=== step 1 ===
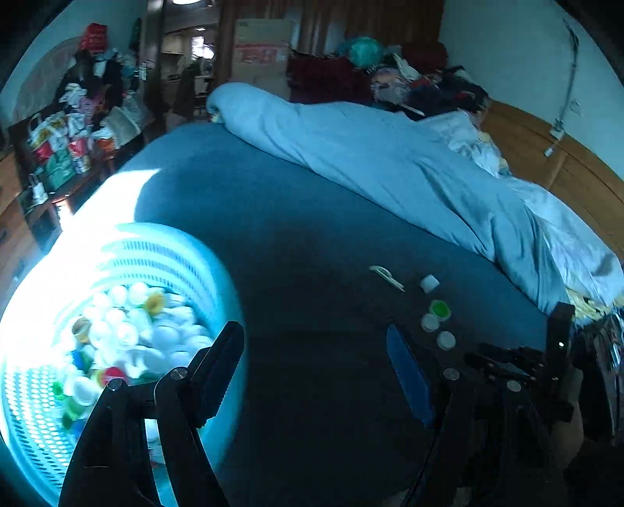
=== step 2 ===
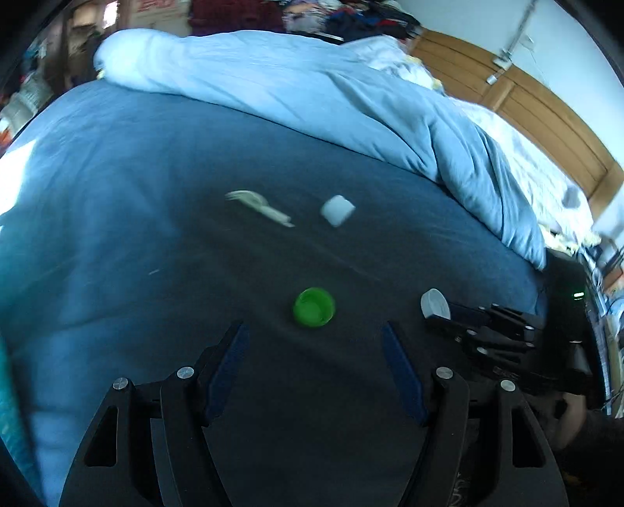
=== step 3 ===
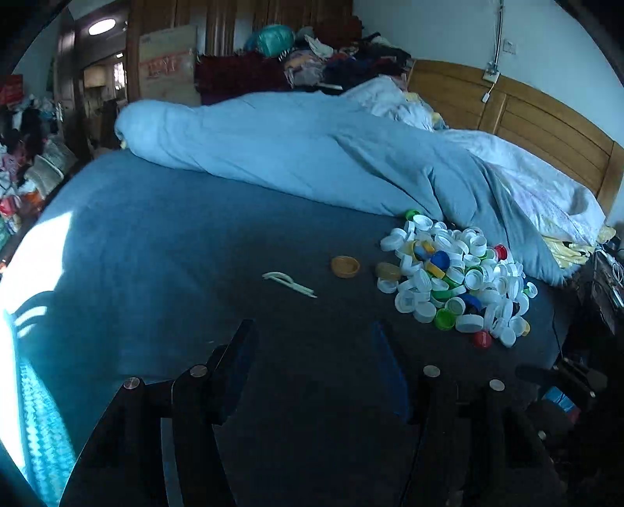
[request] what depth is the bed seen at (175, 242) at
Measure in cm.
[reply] 35
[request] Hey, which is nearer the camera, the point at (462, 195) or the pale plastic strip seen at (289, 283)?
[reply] pale plastic strip seen at (289, 283)
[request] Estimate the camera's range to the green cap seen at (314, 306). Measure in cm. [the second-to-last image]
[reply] 16
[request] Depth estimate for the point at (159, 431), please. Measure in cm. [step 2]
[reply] 10
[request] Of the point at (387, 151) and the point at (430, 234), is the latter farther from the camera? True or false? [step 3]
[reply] False
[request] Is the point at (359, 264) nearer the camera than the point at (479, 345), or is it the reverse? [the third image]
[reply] point at (479, 345)
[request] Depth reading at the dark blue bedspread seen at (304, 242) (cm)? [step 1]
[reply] 43
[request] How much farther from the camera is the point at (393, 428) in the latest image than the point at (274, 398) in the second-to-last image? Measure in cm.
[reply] 6
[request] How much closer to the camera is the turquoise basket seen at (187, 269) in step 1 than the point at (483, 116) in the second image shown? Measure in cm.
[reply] 27
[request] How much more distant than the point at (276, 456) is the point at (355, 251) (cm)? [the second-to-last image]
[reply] 10
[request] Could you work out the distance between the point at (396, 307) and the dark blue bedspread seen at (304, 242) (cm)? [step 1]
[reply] 19
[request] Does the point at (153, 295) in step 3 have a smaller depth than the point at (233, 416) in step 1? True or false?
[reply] False
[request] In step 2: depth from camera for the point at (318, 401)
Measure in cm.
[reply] 12
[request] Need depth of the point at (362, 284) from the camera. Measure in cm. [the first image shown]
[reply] 37
